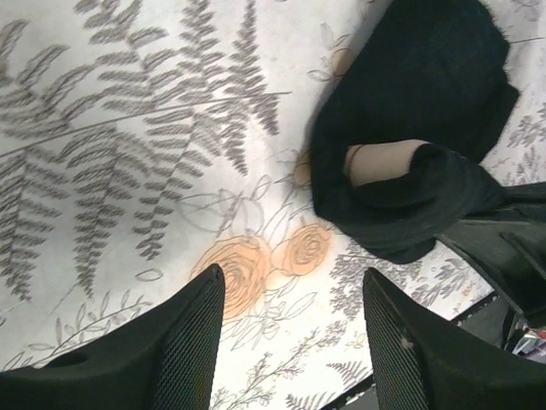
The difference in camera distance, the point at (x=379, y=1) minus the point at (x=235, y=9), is 0.04 m.
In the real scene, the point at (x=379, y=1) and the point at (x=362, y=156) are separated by 0.06 m, point to point.
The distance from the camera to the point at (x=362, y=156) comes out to 0.18 m.
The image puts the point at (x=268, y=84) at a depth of 0.16 m.
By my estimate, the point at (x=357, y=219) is 0.17 m from the camera.
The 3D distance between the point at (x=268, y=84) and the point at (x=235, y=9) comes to 0.03 m.
